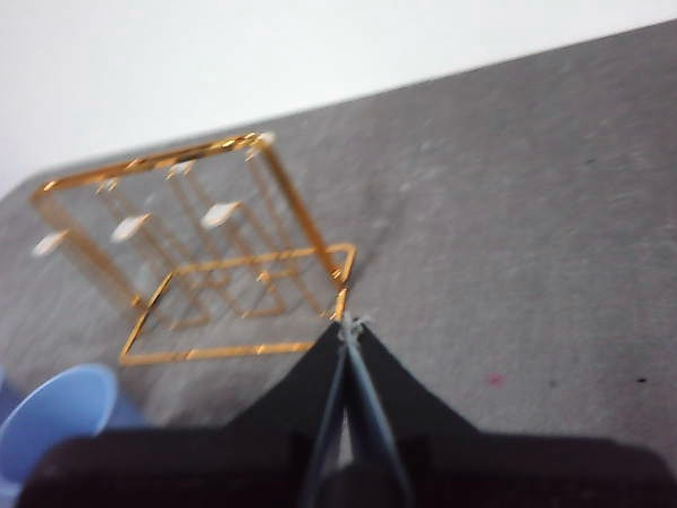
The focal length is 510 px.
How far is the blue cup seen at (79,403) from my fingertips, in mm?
about 307 mm
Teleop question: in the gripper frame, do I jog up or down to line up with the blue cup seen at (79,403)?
down
